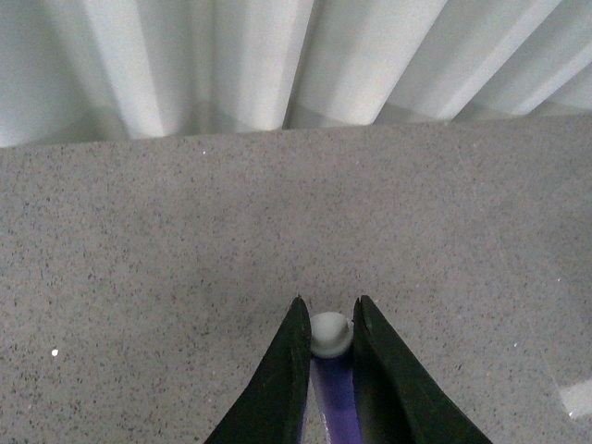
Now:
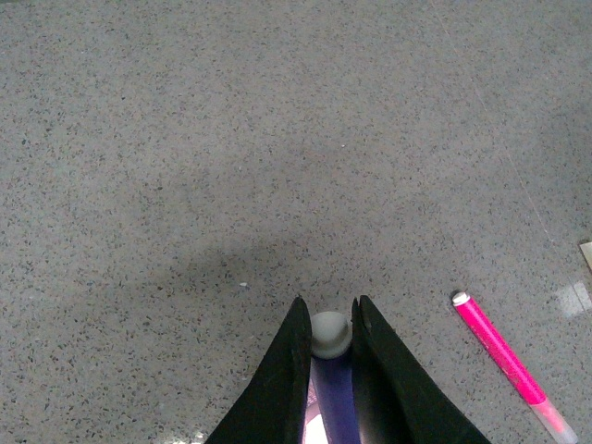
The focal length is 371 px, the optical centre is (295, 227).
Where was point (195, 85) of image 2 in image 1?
[248, 229]
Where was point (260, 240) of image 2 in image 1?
hidden
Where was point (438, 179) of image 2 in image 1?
[463, 342]
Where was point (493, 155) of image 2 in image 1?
[515, 320]
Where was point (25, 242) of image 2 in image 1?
[78, 380]
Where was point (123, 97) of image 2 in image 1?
[182, 237]
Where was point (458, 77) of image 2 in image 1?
[484, 237]
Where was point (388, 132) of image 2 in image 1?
[418, 290]
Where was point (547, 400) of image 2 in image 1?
out of view
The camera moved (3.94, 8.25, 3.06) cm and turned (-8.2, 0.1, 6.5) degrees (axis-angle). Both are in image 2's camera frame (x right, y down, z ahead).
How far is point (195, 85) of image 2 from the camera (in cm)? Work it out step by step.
Match in image 1: (248, 229)
Lens distortion: small
With the camera's turn undone = (248, 229) rotated by (8.2, -0.1, -6.5) degrees = (244, 181)
Disparity in y = 181 - 85 = 96 px
Pixels from centre = 181 - 227 = -46 px
Depth = (focal length * move down - pixels from centre * move ahead) / disparity = (371 * 8.25 - (-46) * 3.06) / 96 = (3060.75 - (-140.76)) / 96 = 3201.51 / 96 = 33.3 cm
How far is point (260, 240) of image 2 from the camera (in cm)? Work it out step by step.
Match in image 1: hidden, so can't triangulate
Estimated depth ≈ 28.8 cm
